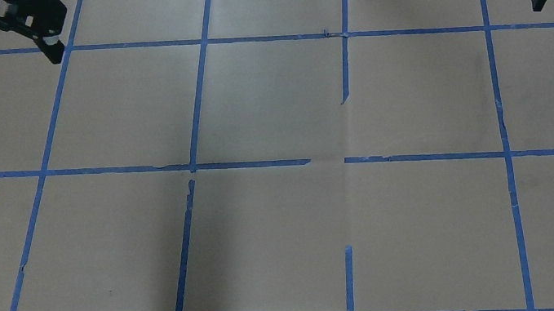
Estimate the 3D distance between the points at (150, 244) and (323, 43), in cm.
43.6
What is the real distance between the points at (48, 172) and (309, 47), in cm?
47.0
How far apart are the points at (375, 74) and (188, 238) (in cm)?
39.8
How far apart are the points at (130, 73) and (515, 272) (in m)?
0.701
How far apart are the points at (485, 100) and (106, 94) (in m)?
0.626
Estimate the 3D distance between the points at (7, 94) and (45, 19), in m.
0.591
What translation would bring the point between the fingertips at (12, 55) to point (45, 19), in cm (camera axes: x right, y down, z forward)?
6.6, -1.7, -6.8
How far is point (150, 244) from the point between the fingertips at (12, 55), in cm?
37.6
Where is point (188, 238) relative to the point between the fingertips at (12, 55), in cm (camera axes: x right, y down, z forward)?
9.1, 21.1, 29.9
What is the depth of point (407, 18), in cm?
99.0
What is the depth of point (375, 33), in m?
0.982
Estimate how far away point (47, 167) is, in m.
0.906
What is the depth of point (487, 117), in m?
0.903
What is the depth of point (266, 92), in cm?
94.3
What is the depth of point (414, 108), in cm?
91.4
